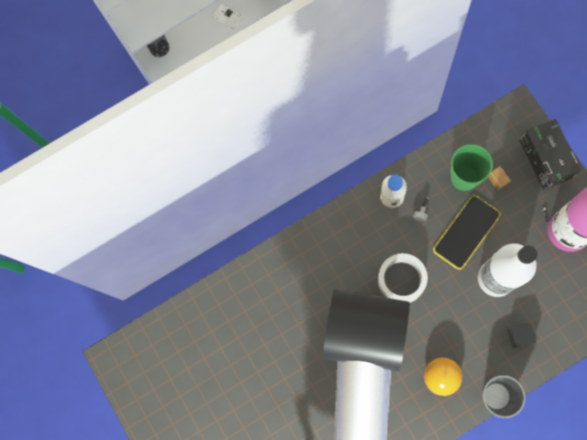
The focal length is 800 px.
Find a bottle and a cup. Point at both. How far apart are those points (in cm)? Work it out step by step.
Bottle: pixel (393, 191), depth: about 158.2 cm
Cup: pixel (503, 396), depth: about 158.5 cm
Gap across the image: about 46.2 cm
Depth gap = 158.5 - 158.2 = 0.3 cm
Distance = sqrt(gap across the image^2 + depth gap^2) = sqrt(46.2^2 + 0.3^2) = 46.2 cm
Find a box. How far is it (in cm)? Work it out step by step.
Pixel: (549, 154)
Edges: (536, 126), (563, 182)
Size in pixels = sqrt((563 - 536)^2 + (182 - 126)^2) = 62 px
Physical size: about 12.4 cm
Distance = focal length * physical size / size in pixels = 800 * 12.4 / 62 = 160.0 cm
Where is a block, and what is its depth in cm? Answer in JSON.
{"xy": [499, 178], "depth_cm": 165.5}
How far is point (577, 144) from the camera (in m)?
2.408
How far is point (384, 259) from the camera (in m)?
1.661
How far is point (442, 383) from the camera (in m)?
1.539
